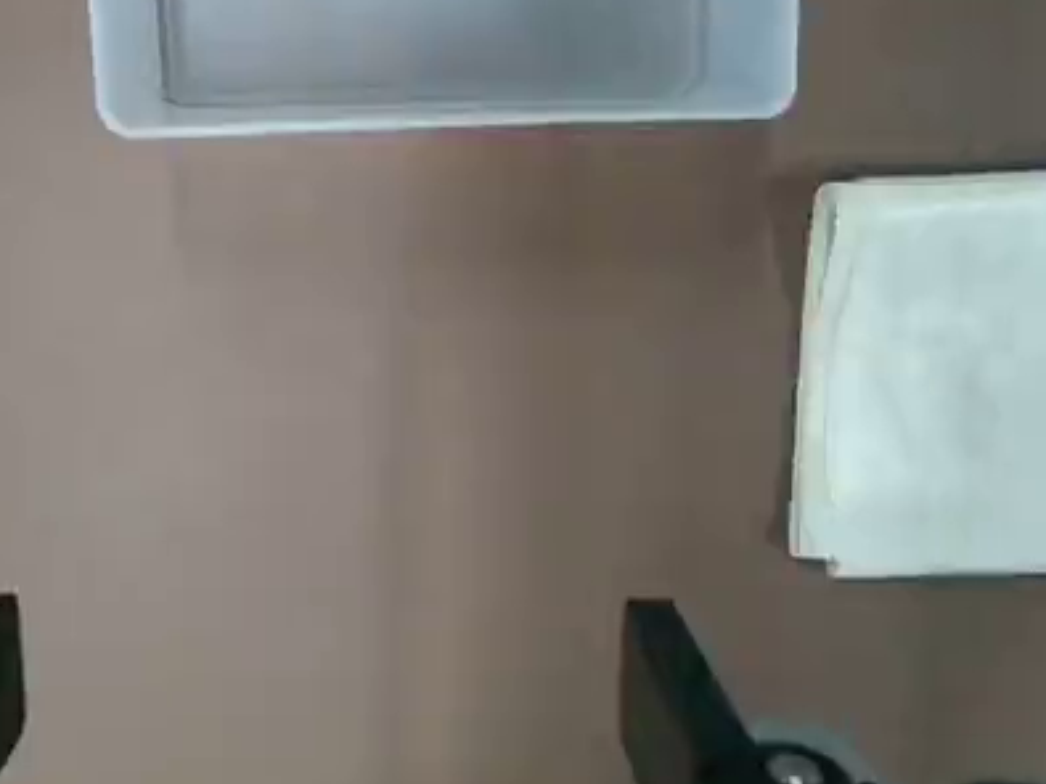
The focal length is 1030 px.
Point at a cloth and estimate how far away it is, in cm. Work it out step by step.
Position in the image: (1010, 385)
Opposite edges: (1007, 176), (1007, 570)
Size in pixels = 570 - 176 = 394 px
Actual size: about 23.6 cm
Depth = focal length * actual size / size in pixels = 1030 * 23.6 / 394 = 61.7 cm
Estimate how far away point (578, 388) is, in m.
0.60
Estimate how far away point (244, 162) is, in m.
0.58
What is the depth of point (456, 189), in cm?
58.2
